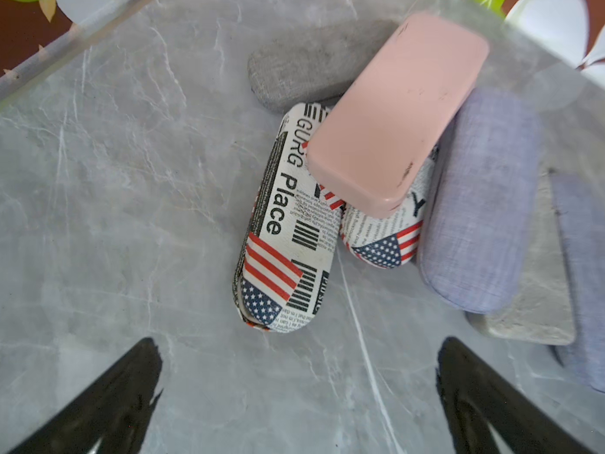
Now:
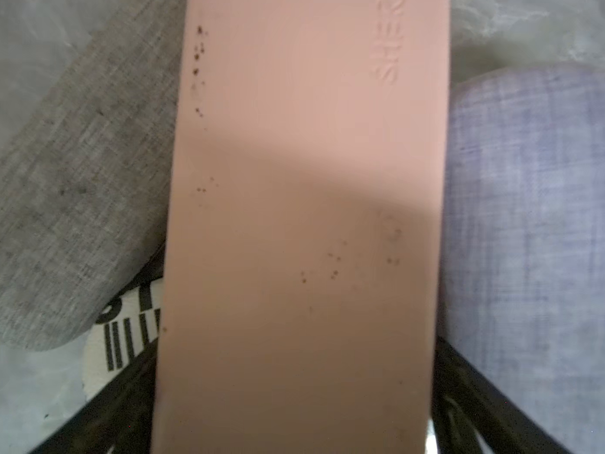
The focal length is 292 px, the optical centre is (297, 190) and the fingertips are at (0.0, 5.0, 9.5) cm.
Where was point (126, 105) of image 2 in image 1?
[355, 41]
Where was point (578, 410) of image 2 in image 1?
[496, 198]
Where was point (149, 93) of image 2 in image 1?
[365, 42]
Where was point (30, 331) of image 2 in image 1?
[275, 86]
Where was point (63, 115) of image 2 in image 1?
[331, 33]
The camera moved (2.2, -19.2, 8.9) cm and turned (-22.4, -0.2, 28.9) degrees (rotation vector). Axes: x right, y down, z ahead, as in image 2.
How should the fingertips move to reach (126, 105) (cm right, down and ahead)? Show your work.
Match in image 1: (355, 41)
Lens distortion: small
Without the rotation = (355, 41) rotated by (22.4, 0.2, -28.9) degrees = (233, -162)
Disparity in y = -162 - 105 = -267 px
Pixels from centre = -162 - 190 = -352 px
Depth = (focal length * move down - pixels from centre * move ahead) / disparity = (292 * (-19.2) - (-352) * 8.9) / (-267) = (-5606.4 - (-3132.8)) / (-267) = -2473.6 / (-267) = 9.3 cm
Right of the camera = (x - centre x) * depth / focal length = (126 - 297) * 9.3 / 292 = -5.4 cm
Down from the camera = (y - centre y) * depth / focal length = (105 - 190) * 9.3 / 292 = -2.7 cm
From the fingertips = (right, down, depth) - fingertips = (-5.4, -2.7, 9.3) - (0.0, 5.0, 9.5) = (-5.4, -7.7, -0.2) cm
Between the fingers? no
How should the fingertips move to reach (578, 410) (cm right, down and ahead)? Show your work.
Match in image 1: (496, 198)
Lens distortion: small
Without the rotation = (496, 198) rotated by (22.4, 0.2, -28.9) degrees = (471, -33)
Disparity in y = -33 - 410 = -443 px
Pixels from centre = -33 - 190 = -223 px
Depth = (focal length * move down - pixels from centre * move ahead) / disparity = (292 * (-19.2) - (-223) * 8.9) / (-443) = (-5606.4 - (-1984.7)) / (-443) = -3621.7 / (-443) = 8.2 cm
Right of the camera: about 7.9 cm
Down from the camera: about 5.8 cm
From the fingertips = (right, down, depth) - fingertips = (7.9, 5.8, 8.2) - (0.0, 5.0, 9.5) = (7.9, 0.8, -1.3) cm
Between the fingers? no
